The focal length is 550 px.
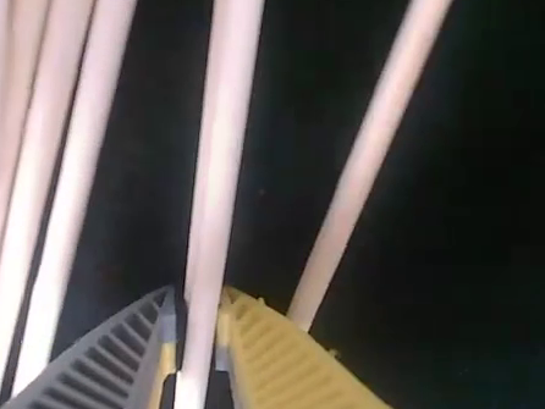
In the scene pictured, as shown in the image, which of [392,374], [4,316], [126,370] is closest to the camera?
[126,370]

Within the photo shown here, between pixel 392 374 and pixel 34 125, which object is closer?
pixel 34 125

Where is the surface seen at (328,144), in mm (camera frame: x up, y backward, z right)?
(12, -117, 12)

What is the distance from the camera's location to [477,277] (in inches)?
5.25

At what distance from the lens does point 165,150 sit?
0.385ft

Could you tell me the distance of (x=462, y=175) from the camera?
0.121 m

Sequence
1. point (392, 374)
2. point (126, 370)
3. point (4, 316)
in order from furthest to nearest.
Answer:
point (392, 374)
point (4, 316)
point (126, 370)

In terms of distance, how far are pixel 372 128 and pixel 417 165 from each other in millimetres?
15

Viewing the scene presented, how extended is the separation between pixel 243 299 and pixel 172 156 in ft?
0.112

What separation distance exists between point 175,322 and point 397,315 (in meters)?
0.056

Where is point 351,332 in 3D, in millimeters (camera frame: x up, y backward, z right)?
(-32, -140, 20)

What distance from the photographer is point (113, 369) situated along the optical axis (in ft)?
0.321

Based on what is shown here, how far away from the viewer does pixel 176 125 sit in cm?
11.5

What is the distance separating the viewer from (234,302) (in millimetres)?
119

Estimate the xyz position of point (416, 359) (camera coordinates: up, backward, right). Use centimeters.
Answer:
(-4.0, -14.5, 3.7)

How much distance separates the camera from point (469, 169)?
120mm

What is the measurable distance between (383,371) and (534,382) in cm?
4.0

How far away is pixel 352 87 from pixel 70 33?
5.4cm

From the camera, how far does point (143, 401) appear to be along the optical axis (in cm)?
9.7

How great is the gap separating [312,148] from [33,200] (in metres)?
0.058

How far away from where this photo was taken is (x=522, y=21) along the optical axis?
0.349 feet
